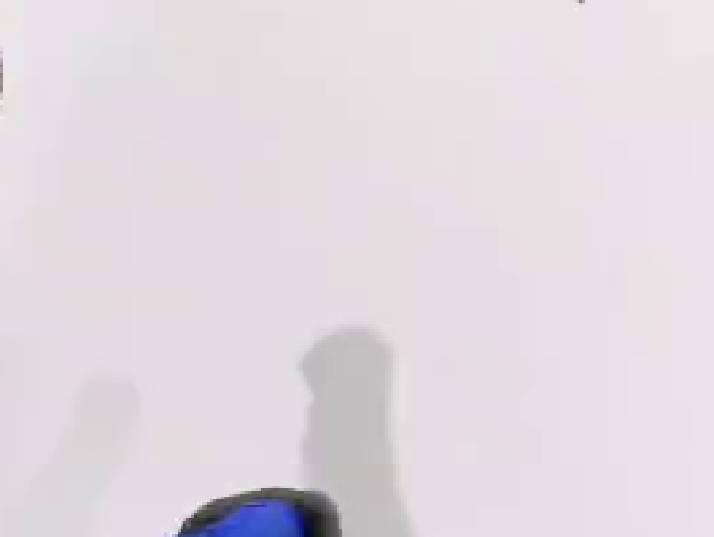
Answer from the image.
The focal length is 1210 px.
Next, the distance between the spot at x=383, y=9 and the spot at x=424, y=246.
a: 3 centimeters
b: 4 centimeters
b
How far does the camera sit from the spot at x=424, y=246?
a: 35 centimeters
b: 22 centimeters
b
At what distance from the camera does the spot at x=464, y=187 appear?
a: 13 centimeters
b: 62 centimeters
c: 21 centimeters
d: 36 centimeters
c
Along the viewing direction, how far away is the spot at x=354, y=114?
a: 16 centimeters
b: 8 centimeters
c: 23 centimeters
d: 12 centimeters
c
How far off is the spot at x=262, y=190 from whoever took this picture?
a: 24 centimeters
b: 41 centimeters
a
